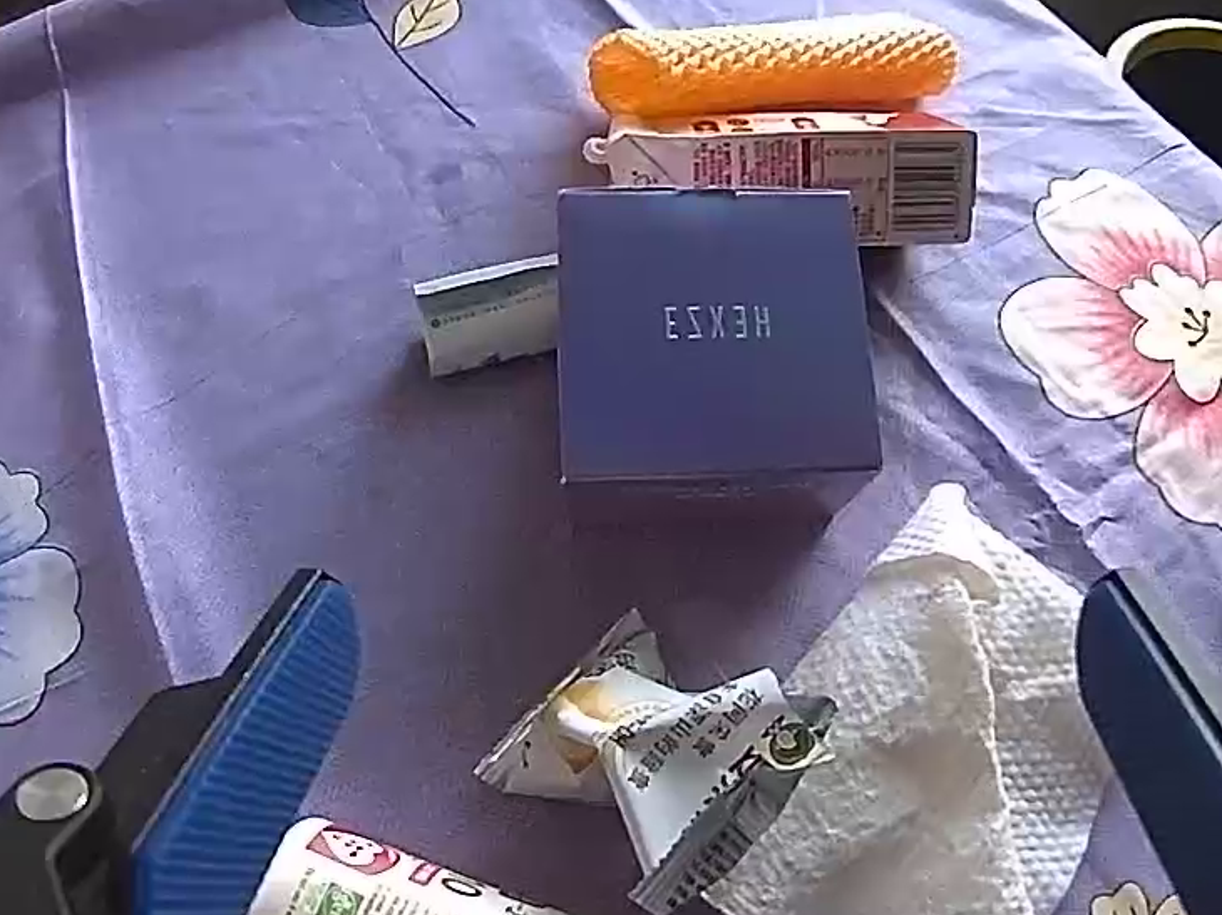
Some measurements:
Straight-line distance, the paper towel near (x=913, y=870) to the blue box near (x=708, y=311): 144mm.
